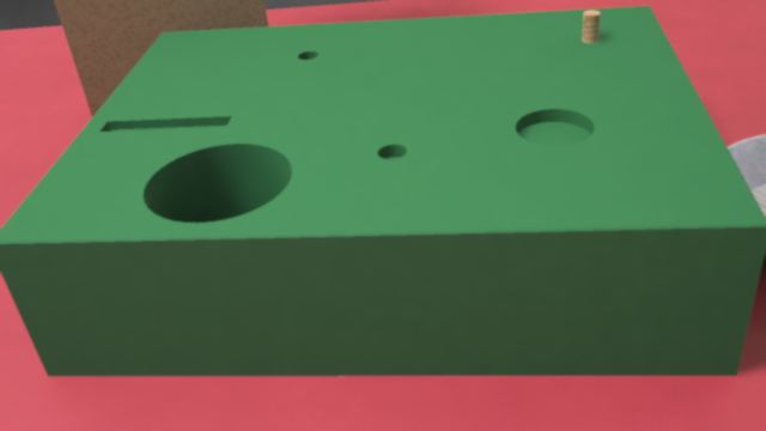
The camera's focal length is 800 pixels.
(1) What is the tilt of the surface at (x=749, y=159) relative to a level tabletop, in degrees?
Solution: 52
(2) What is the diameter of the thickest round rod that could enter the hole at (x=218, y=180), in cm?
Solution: 4
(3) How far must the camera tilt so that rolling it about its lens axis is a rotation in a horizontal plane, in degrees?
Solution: 56
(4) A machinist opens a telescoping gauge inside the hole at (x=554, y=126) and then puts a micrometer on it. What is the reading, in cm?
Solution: 2
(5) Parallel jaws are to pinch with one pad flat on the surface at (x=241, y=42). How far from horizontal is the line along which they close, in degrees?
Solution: 90
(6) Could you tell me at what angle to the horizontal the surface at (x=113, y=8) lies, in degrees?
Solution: 90
